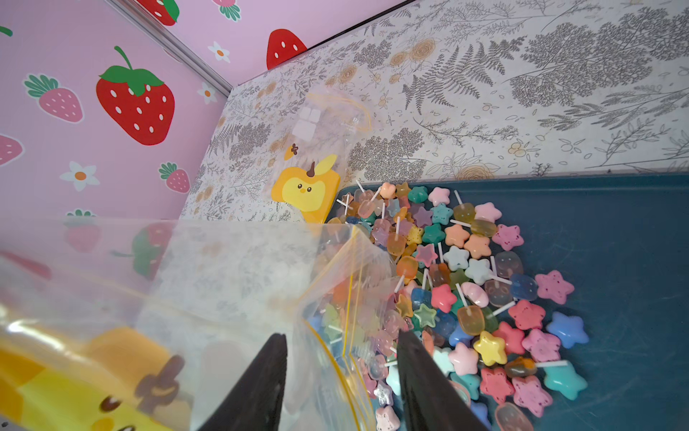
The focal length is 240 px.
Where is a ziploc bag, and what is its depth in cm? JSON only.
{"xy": [336, 120], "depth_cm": 43.8}
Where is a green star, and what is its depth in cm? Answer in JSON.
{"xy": [427, 313], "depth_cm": 23.4}
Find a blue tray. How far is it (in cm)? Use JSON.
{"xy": [606, 231], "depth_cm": 19.8}
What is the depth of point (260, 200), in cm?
49.6
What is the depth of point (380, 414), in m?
0.228
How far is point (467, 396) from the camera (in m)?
0.203
